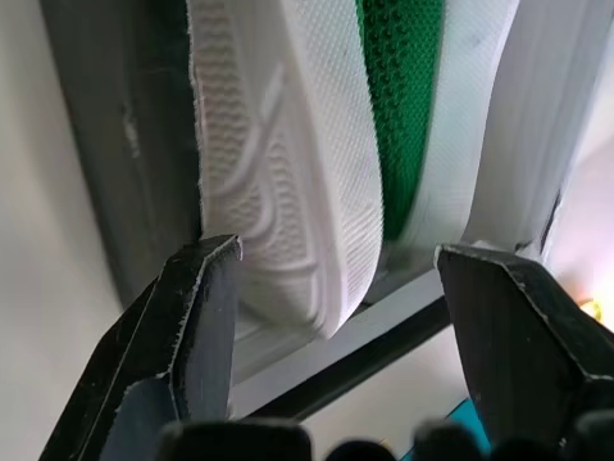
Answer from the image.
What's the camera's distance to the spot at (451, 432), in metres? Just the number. 0.058
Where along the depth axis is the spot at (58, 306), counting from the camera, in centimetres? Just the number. 11.7
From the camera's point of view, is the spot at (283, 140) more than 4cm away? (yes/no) yes
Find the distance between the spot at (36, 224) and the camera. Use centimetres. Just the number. 10.7
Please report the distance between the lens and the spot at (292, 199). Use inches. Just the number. 3.8
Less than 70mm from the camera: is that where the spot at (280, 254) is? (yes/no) no
